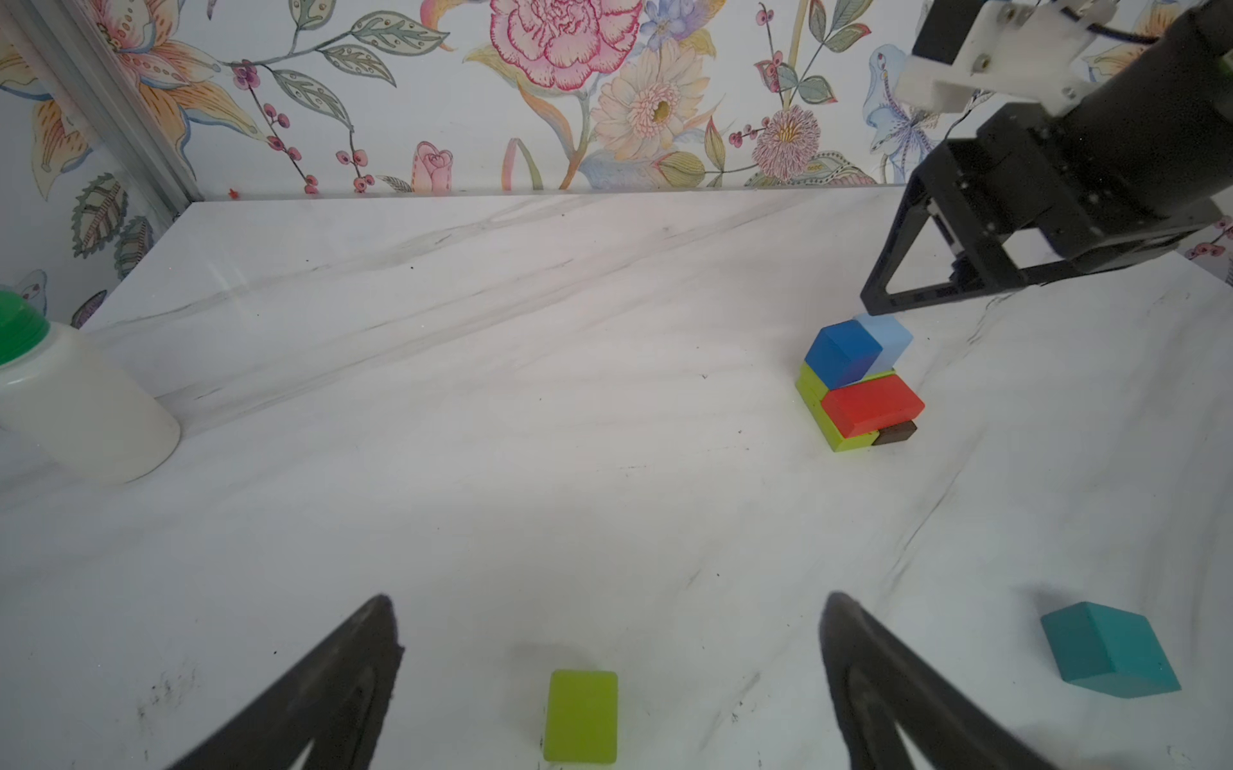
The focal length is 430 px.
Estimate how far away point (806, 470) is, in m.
0.298
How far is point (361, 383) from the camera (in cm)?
32.5
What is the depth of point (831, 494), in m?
0.288
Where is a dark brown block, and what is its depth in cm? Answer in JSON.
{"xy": [898, 434], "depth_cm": 30.5}
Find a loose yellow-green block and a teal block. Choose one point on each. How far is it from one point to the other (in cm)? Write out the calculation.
Loose yellow-green block: at (580, 716), depth ≈ 18.3 cm
Teal block: at (1108, 650), depth ≈ 21.0 cm
Gap in the image plane ≈ 25.4 cm
Depth gap = 21.0 - 18.3 = 2.7 cm
Straight-line distance = √(gap in the image plane² + depth gap²) = √(25.4² + 2.7²) = 25.5 cm
